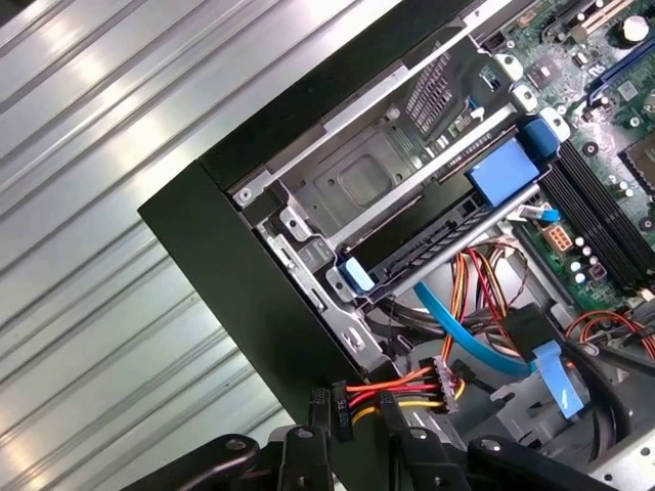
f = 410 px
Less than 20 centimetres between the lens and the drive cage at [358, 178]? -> no
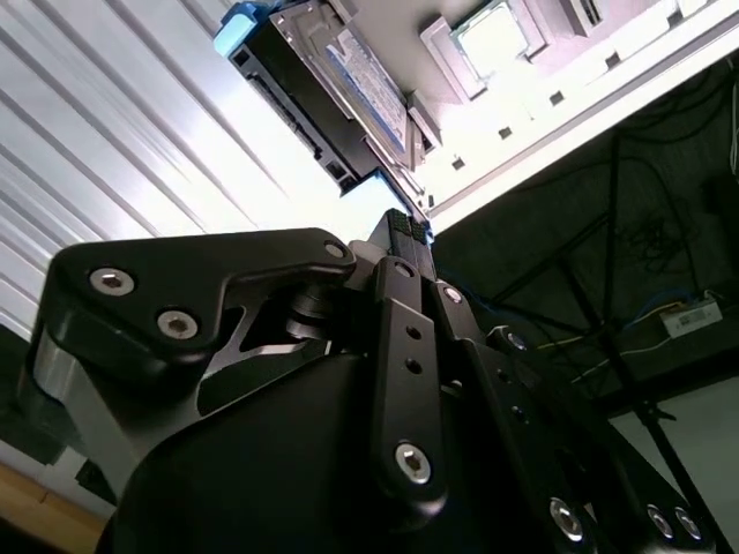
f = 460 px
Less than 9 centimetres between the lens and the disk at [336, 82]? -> no
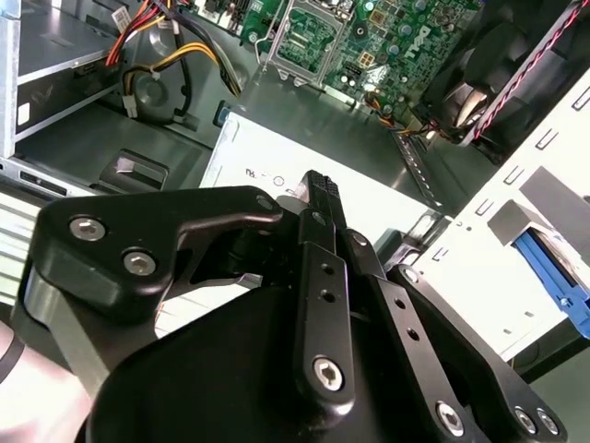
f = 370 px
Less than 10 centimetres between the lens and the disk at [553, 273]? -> no
